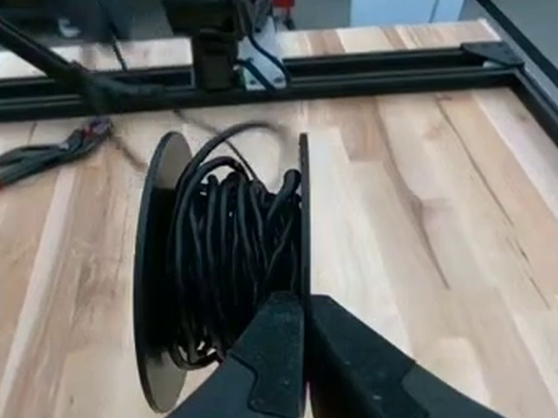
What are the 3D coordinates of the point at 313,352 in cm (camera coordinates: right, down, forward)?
(0.6, 2.4, 8.8)

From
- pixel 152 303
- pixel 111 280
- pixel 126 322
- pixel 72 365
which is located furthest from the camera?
pixel 111 280

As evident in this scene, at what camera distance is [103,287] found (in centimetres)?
44.2

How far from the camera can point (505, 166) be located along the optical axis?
556mm

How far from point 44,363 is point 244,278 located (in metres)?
0.328

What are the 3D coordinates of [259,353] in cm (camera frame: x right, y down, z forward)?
(-0.3, 2.1, 7.5)

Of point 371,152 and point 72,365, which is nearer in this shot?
point 72,365

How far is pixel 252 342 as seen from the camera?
79 mm

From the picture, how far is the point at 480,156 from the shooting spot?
0.568 metres

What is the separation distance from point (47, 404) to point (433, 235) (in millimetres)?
350

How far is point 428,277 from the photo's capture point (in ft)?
1.480

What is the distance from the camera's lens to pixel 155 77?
658 millimetres

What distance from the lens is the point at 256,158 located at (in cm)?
56.6

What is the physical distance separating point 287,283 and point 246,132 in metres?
0.487

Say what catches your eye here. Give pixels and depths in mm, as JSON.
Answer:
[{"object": "spool", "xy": [218, 261], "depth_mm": 127}]

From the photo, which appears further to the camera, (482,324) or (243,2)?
(243,2)

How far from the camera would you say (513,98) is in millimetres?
650

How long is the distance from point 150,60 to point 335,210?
37.0 cm
